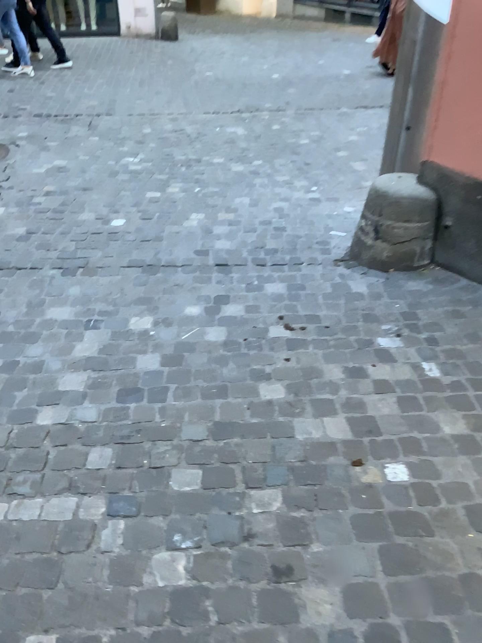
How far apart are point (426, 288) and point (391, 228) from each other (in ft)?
1.20

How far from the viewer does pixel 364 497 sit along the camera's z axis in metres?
1.52

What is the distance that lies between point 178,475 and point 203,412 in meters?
0.29

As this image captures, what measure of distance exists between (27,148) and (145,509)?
12.8 feet

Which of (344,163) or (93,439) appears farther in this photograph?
(344,163)

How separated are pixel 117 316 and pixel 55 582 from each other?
125 centimetres

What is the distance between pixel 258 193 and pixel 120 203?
0.93 m

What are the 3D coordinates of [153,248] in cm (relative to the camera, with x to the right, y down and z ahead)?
(-48, -36, 295)

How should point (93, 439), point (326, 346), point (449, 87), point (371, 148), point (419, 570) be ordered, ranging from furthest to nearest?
point (371, 148), point (449, 87), point (326, 346), point (93, 439), point (419, 570)

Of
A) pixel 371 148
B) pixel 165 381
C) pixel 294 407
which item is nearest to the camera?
pixel 294 407

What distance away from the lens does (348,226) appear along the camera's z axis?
3234 mm

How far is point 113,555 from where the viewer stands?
1.36 metres

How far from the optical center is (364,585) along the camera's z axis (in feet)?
4.24

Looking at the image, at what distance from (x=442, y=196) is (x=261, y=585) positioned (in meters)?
2.08

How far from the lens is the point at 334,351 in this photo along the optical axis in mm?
2141

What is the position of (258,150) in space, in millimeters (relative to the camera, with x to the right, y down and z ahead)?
(155, -1360, 4457)

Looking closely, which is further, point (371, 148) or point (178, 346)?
point (371, 148)

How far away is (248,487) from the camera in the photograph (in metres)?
1.55

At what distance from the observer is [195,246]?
2.99 m

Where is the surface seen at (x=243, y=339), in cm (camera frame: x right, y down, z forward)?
(1, 10, 222)

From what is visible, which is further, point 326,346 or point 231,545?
point 326,346

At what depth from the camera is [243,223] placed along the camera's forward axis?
325cm

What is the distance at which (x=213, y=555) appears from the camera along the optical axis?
1360 millimetres
